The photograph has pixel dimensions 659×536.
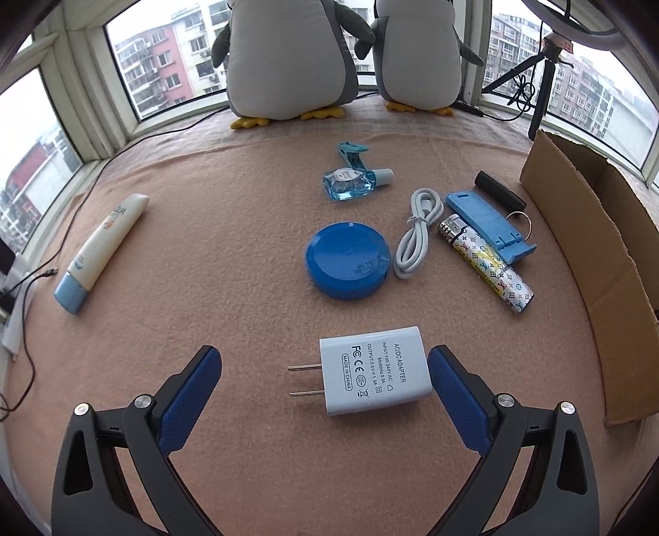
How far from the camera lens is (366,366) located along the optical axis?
0.332 ft

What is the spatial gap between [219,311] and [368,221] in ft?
0.379

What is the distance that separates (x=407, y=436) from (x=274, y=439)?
6.5cm

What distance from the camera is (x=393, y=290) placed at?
0.469 ft

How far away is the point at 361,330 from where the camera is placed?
0.433 ft

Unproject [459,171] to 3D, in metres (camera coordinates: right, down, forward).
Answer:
(0.125, -0.096, 0.201)

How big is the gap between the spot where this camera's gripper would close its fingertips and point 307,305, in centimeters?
2.3

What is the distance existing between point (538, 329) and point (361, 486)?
0.140 m

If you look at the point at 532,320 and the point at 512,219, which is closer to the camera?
the point at 532,320

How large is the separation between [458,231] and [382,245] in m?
0.056

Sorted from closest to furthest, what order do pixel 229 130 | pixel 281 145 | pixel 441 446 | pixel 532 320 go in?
pixel 441 446 → pixel 532 320 → pixel 281 145 → pixel 229 130

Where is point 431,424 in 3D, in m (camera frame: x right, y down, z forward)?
(0.052, 0.074, 0.102)

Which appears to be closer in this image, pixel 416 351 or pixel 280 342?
pixel 416 351

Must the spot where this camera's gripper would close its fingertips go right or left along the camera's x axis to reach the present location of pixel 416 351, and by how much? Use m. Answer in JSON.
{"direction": "right", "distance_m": 0.040}

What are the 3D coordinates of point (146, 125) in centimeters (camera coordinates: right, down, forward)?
(-37.3, -30.9, 36.0)

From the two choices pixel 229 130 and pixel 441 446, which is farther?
pixel 229 130

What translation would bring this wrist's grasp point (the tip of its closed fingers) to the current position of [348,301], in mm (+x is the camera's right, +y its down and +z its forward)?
(13, -20, 11)

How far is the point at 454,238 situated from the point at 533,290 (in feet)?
0.236

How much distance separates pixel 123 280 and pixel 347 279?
0.184 metres

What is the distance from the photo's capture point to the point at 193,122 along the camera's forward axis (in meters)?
0.341

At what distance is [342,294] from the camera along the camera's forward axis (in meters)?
0.138

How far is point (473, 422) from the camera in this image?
64 mm

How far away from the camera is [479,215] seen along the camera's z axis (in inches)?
6.24

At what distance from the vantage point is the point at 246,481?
9.1cm

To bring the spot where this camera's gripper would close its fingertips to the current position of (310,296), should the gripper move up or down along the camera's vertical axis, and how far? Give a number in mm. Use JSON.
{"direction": "up", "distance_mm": 22}

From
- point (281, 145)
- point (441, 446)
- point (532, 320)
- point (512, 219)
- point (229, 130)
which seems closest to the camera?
point (441, 446)

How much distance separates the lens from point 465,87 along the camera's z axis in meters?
0.290
